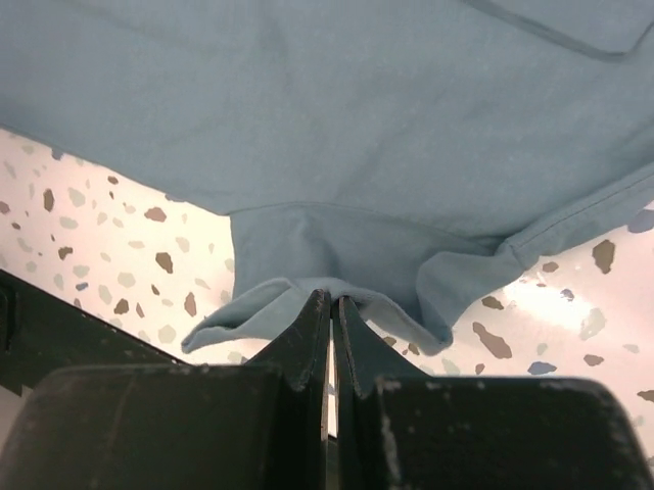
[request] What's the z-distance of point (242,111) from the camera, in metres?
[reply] 0.274 metres
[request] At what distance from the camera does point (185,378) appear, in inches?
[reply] 1.3 inches
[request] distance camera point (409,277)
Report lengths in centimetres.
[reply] 26.0 centimetres
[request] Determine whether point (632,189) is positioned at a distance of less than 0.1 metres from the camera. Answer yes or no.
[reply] No
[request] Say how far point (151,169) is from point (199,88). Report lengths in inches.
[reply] 2.9 inches
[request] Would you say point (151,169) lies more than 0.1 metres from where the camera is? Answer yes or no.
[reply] Yes
